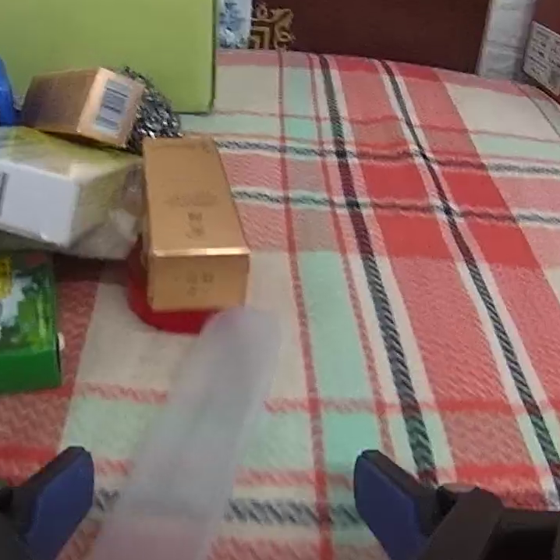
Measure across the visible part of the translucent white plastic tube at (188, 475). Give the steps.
Real span: about 3.1 cm
Edge pixels: (138, 452), (230, 495)
Span in the image = sqrt((230 - 138)^2 + (495 - 452)^2) = 102 px
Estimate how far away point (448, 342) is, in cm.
21.4
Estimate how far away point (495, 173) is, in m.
0.314
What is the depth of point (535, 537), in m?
0.079
